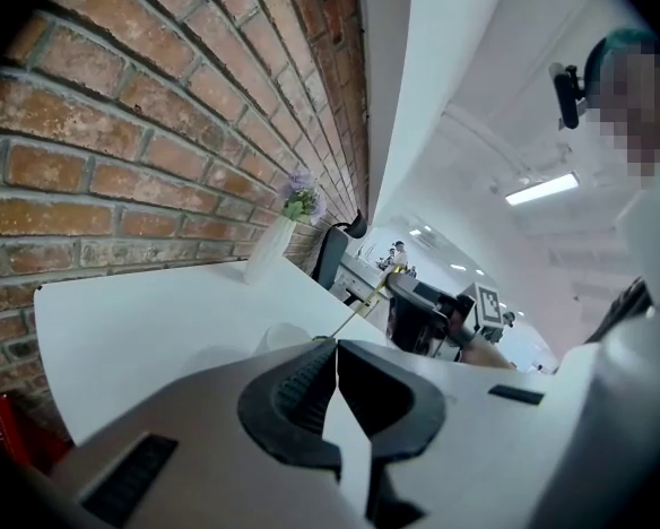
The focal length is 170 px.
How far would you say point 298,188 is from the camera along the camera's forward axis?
347 mm

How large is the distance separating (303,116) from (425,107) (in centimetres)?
80.8

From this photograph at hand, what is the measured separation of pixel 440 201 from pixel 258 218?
343.7 centimetres

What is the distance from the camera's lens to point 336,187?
32.91 inches

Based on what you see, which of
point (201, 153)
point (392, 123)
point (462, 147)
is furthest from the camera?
point (462, 147)

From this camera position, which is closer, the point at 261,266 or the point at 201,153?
the point at 201,153

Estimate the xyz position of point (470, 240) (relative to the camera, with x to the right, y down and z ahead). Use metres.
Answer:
(2.761, -0.454, 2.745)

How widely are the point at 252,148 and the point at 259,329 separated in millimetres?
391

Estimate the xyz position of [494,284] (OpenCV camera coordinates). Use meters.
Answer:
(3.610, 0.483, 2.858)

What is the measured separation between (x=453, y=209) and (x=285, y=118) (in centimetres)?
354.0

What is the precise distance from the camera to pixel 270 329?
0.824 ft

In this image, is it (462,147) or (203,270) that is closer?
(203,270)

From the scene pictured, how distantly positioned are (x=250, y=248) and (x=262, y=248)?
0.515 feet

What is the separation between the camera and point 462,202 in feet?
8.658

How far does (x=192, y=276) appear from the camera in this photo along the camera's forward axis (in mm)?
335

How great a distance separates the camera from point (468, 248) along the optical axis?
109.81 inches

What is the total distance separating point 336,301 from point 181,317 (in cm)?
59.8

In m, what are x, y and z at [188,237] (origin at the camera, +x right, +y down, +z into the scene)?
(-0.305, -0.054, 0.306)

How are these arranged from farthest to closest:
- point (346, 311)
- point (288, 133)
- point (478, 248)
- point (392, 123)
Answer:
1. point (478, 248)
2. point (346, 311)
3. point (392, 123)
4. point (288, 133)

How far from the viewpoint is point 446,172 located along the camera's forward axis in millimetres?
2591

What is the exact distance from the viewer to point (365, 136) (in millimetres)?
680

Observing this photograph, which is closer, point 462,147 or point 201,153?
point 201,153

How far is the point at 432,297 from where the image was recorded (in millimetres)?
213
